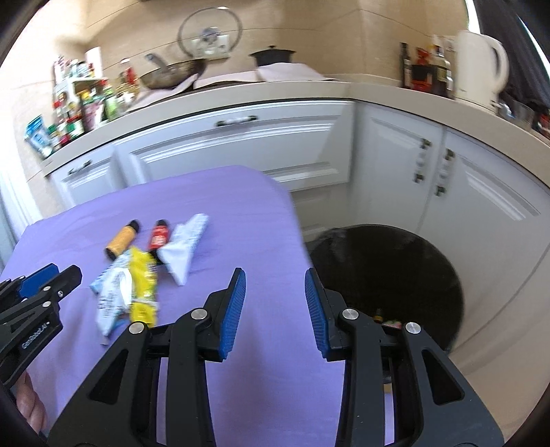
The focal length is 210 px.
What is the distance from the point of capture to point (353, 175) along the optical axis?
0.776 m

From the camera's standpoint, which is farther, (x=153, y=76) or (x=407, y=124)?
(x=153, y=76)

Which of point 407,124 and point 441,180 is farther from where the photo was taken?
point 407,124

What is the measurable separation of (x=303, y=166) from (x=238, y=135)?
0.242 m

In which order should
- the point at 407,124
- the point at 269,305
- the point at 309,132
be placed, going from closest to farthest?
the point at 269,305, the point at 407,124, the point at 309,132

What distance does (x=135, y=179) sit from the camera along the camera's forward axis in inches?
21.89

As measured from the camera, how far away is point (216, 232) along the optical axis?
0.254 metres

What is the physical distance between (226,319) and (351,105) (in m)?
0.721

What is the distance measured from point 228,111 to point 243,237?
447 mm

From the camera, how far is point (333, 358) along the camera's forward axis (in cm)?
6.5

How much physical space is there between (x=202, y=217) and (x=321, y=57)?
3.699 feet

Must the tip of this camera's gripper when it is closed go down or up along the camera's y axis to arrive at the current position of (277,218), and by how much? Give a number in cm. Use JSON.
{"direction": "up", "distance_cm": 4.1}

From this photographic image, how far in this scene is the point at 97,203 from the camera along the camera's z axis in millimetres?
363

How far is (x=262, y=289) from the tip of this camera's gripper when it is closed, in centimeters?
6.0

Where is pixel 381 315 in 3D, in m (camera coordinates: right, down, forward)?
(0.229, 0.203, 0.389)

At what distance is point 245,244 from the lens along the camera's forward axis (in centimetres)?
23.4

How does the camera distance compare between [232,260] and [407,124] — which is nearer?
[232,260]

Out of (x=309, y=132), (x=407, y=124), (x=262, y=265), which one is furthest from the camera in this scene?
(x=309, y=132)

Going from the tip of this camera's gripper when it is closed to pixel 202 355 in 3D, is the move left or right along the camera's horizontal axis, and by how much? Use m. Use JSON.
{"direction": "left", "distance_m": 0.027}

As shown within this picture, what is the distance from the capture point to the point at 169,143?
0.535m

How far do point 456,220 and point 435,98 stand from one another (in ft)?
0.922

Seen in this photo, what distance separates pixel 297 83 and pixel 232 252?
57.2cm

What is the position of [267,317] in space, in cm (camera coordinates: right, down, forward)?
(-0.6, 7.7, 16.0)

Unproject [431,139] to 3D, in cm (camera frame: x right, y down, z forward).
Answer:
(37.1, -19.7, 37.5)

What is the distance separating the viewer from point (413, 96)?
1.180 ft

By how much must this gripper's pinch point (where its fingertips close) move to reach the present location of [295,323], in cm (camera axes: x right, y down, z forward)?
(1.4, 4.3, 2.4)

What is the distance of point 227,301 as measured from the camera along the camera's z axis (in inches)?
3.42
